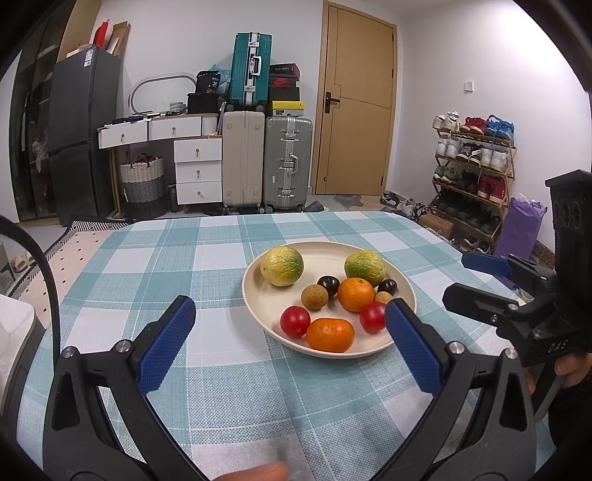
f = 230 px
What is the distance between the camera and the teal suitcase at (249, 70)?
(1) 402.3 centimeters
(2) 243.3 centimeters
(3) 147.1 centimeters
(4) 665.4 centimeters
(3)
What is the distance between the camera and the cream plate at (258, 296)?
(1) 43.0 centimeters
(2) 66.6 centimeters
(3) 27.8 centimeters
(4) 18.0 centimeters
(3)
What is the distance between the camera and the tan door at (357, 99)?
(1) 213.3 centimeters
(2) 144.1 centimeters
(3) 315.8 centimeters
(1)
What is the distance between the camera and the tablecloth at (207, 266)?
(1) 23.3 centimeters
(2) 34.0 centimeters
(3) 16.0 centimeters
(2)
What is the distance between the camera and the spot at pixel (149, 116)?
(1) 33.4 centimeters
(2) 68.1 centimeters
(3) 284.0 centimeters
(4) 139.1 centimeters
(4)
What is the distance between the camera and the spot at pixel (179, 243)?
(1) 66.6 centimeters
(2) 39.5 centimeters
(2)
